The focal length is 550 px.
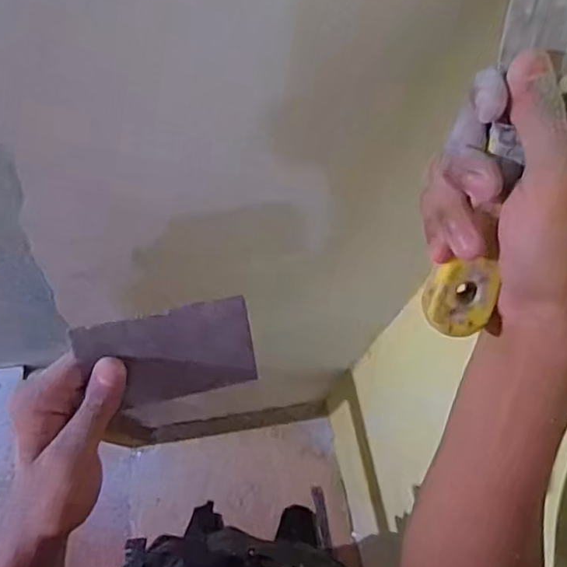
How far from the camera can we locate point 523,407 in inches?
11.19

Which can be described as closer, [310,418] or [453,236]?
[453,236]

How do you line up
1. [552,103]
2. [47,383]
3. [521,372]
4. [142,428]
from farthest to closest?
[142,428]
[47,383]
[521,372]
[552,103]

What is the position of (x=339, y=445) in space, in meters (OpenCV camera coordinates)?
(0.158, 0.460, 1.581)

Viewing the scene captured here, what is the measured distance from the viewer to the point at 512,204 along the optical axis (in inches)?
9.58

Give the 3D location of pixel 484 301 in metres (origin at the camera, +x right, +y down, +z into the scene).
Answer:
(0.098, 0.009, 0.271)

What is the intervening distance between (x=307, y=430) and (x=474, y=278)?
4.634 ft

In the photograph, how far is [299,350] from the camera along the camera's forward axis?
1.627 m

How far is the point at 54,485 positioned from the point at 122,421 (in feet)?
4.422

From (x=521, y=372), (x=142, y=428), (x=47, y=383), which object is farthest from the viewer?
(x=142, y=428)

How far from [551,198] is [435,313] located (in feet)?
0.243

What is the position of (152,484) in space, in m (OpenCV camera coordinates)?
(-0.381, 0.583, 1.598)

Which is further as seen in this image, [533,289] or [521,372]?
[521,372]

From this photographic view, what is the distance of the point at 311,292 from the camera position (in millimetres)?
1602

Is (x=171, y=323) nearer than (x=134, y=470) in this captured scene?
Yes

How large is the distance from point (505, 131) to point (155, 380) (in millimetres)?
1473

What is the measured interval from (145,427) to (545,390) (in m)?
1.469

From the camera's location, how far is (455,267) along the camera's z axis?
26.4cm

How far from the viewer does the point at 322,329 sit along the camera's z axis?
5.264 ft

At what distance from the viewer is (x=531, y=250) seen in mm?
240

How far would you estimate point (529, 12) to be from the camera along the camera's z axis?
9.28 inches

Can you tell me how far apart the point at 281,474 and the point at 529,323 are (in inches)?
57.20

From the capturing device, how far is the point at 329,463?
5.191 ft
